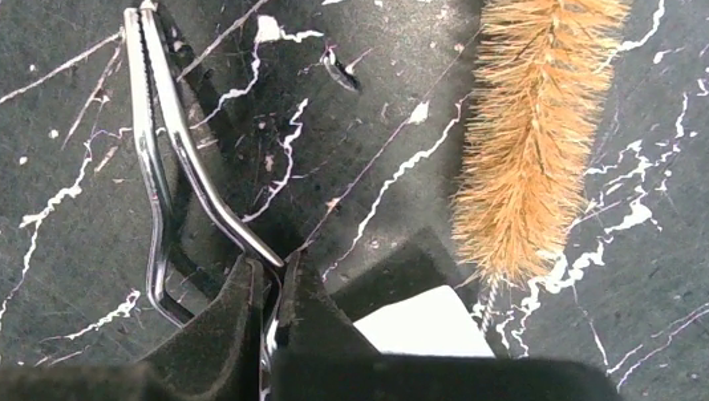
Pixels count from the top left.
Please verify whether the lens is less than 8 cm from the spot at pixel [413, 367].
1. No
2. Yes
2
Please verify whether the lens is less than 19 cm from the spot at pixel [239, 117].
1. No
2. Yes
2
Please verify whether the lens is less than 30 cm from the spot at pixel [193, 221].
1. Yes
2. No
1
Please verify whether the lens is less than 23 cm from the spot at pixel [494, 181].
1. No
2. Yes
2
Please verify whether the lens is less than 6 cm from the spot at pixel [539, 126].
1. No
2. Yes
1
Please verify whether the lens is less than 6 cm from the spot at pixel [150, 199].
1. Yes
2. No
2
